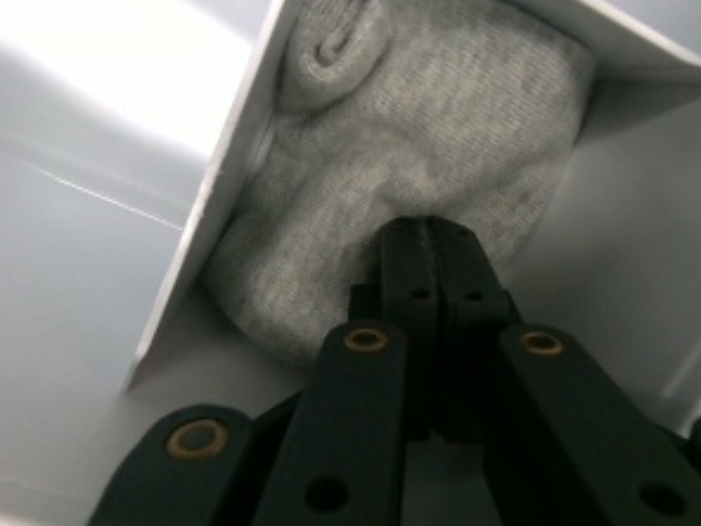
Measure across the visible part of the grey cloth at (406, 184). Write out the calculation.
True size ≈ 5.3 cm
Edges: (275, 136), (528, 229)
Apparent size = √((528 - 275)² + (229 - 136)²) = 270 px
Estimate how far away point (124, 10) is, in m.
0.110
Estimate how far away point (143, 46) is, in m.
0.112
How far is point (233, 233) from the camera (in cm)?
10.4
